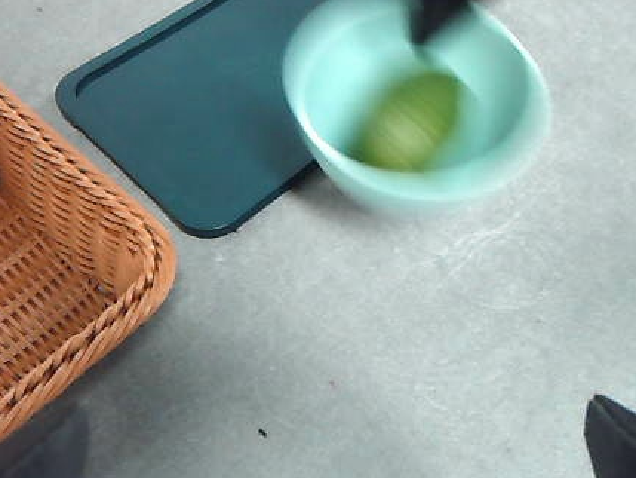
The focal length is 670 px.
Query: If the wicker basket located at (18, 296) were dragged vertically to the bottom of the photo, would the bottom-right quarter contain it?
a. no
b. yes
Result: a
Query: To push the wicker basket located at (18, 296) aside, should the gripper travel along the left or right part of the frame?
a. right
b. left
Result: b
